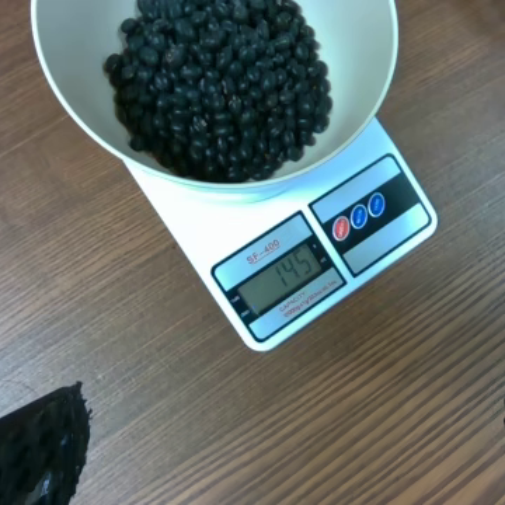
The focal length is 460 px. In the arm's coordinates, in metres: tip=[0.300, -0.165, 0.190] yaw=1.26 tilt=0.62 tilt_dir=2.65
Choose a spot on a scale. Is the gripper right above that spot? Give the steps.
Scale: at (400, 223)
Going straight down, the gripper lands at: (269, 353)
Offset right in the picture ~ 0.084 m
Offset up in the picture ~ 0.084 m
Picture right, in the arm's axes = (cos(yaw), sin(yaw)) = (cos(1.26), sin(1.26)) = (0.306, 0.952)
Picture up, in the arm's axes = (-sin(yaw), cos(yaw)) = (-0.952, 0.306)
Move = offset right * picture right + offset up * picture up = 0.084 * (0.306, 0.952) + 0.084 * (-0.952, 0.306) = (-0.054, 0.106) m
Target = tip + move = (0.300, -0.165) + (-0.054, 0.106) = (0.246, -0.059) m
Length of the move = sqrt((-0.054)**2 + 0.106**2) = 0.119 m
Lined up (within 0.02 m)? 0.119 >= 0.02, so no
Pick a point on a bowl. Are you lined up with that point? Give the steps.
Bowl: at (70, 63)
Going straight down, the gripper lands at: (269, 353)
Offset right in the picture ~ -0.102 m
Offset up in the picture ~ 0.142 m
Picture right, in the arm's axes = (cos(yaw), sin(yaw)) = (cos(1.26), sin(1.26)) = (0.306, 0.952)
Picture up, in the arm's axes = (-sin(yaw), cos(yaw)) = (-0.952, 0.306)
Move = offset right * picture right + offset up * picture up = -0.102 * (0.306, 0.952) + 0.142 * (-0.952, 0.306) = (-0.166, -0.054) m
Target = tip + move = (0.300, -0.165) + (-0.166, -0.054) = (0.134, -0.219) m
Length of the move = sqrt((-0.166)**2 + (-0.054)**2) = 0.175 m
Lined up (within 0.02 m)? 0.175 >= 0.02, so no
